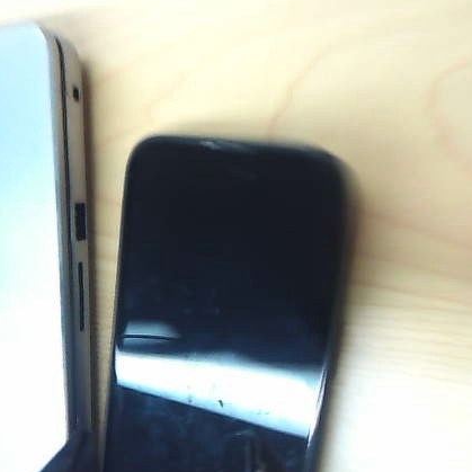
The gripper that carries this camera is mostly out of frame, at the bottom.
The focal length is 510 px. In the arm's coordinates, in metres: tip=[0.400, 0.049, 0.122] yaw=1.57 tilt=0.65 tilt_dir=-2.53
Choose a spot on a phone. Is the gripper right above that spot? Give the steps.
Phone: at (234, 226)
Spot straight below the gripper: (280, 367)
Offset right in the image ≈ -0.015 m
Offset up in the image ≈ 0.043 m
Image right, in the arm's axes = (cos(yaw), sin(yaw)) = (cos(1.57), sin(1.57)) = (0.001, 1.000)
Image up, in the arm's axes = (-sin(yaw), cos(yaw)) = (-1.000, 0.001)
Move = offset right * image right + offset up * image up = -0.015 * (0.001, 1.000) + 0.043 * (-1.000, 0.001) = (-0.043, -0.015) m
New position = tip + move = (0.400, 0.049) + (-0.043, -0.015) = (0.357, 0.034) m
Distance to move = sqrt((-0.043)^2 + (-0.015)^2) = 0.046 m
Lined up (within 0.02 m)? 0.046 >= 0.02, so no
